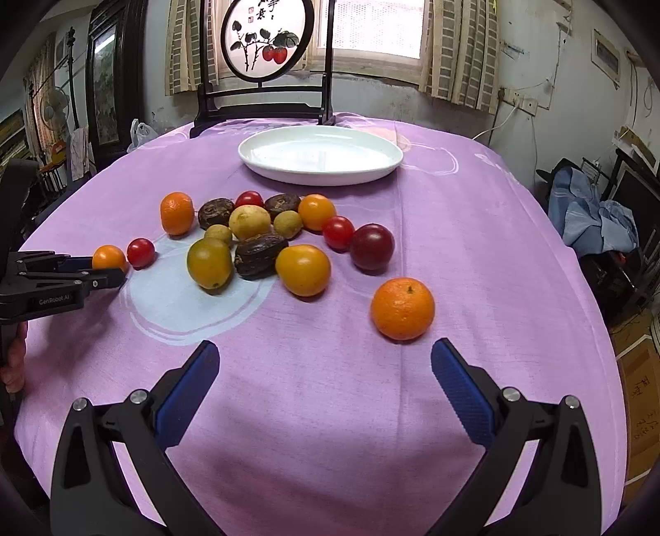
Which is nearest the camera out of pixel (465, 235) and pixel (179, 82)?
pixel (465, 235)
Give the depth of pixel (448, 385) relative to the camera.
~8.9 cm
Can you measure pixel (465, 235) to pixel (445, 285)?
~8.9 cm
What depth would a depth sensor at the camera report for pixel (283, 372)?
~14.6 cm
How far away from the viewer does pixel (191, 279) sit?
~19.8 cm
Depth reading at pixel (445, 285)?
~19.8 cm
Distance of pixel (143, 152) from the lens?
~42.6 cm
Next, the distance between pixel (179, 82) and pixel (191, 279).
~122.7 cm
